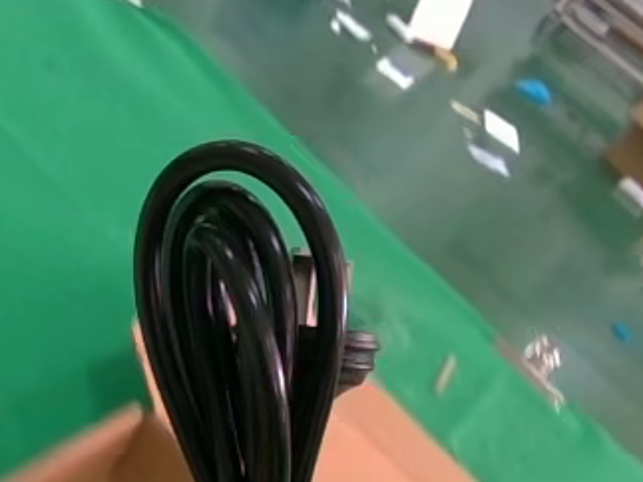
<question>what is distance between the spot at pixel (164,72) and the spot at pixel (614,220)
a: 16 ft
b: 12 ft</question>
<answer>b</answer>
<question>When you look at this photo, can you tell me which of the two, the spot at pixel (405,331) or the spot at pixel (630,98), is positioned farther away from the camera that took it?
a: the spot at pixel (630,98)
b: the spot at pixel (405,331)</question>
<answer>a</answer>
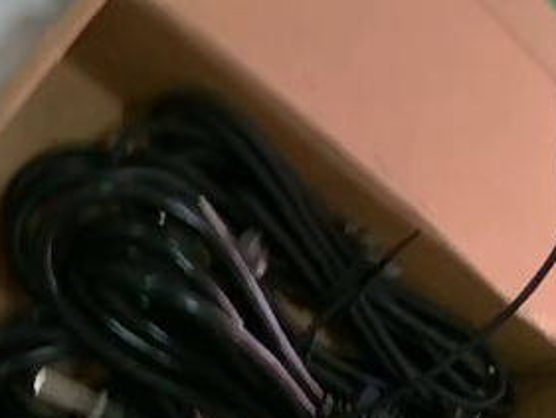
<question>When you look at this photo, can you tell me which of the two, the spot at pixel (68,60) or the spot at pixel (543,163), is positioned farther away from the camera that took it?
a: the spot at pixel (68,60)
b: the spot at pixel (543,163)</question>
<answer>b</answer>
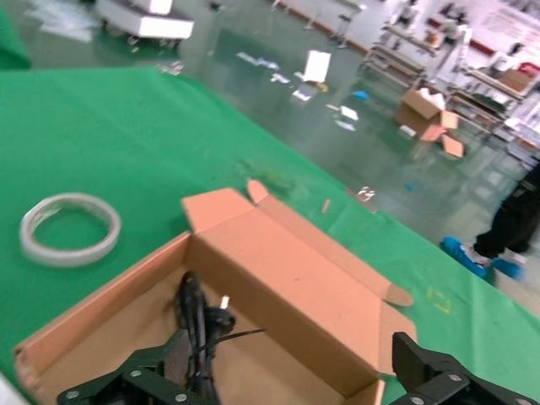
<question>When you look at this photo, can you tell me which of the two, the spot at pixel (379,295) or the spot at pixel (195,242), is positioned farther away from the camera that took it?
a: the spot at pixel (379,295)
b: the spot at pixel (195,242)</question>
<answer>a</answer>
